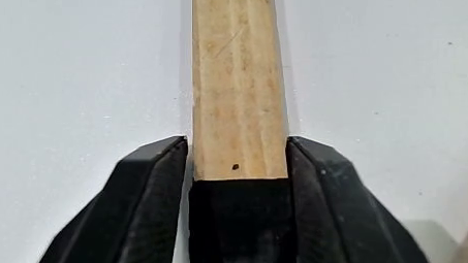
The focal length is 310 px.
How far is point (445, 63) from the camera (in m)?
0.104
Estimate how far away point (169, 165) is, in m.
0.084
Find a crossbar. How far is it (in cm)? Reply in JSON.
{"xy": [235, 52], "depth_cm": 10.3}
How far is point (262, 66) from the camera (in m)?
0.101
